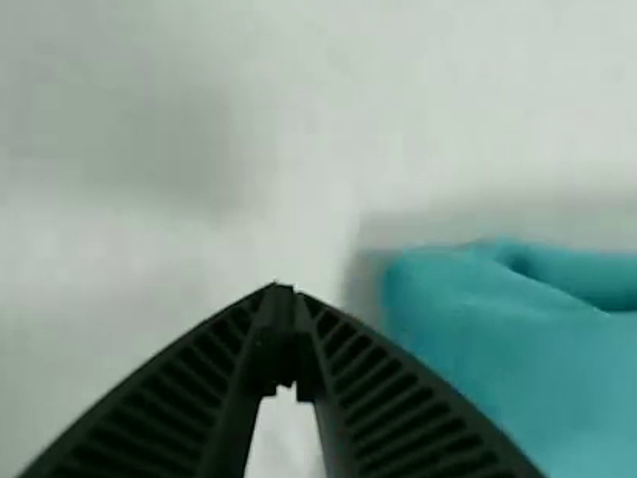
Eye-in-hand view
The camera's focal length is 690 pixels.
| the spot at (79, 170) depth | 142 mm. |
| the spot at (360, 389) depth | 99 mm. |
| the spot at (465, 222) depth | 148 mm. |
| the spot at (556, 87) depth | 139 mm. |
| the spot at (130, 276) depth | 150 mm. |
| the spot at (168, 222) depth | 147 mm. |
